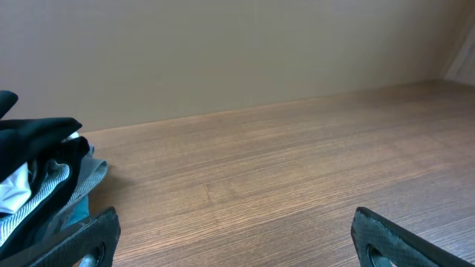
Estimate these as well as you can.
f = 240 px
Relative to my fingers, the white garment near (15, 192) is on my left.
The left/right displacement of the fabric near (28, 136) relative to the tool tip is 224 millimetres to the left.
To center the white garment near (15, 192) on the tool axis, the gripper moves 216 millimetres to the left and 81 millimetres down.
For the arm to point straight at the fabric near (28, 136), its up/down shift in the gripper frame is 42 millimetres down.
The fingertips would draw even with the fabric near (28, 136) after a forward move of 157 millimetres.
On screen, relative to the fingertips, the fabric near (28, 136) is higher.
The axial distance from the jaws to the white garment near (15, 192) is 112 millimetres.
